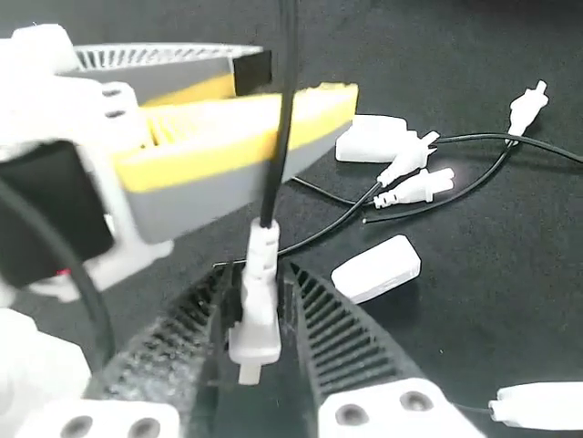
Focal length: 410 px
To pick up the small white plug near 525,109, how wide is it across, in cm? 1.9cm.
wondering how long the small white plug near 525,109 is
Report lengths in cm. 4.3cm.
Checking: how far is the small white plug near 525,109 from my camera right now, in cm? 29.8cm.
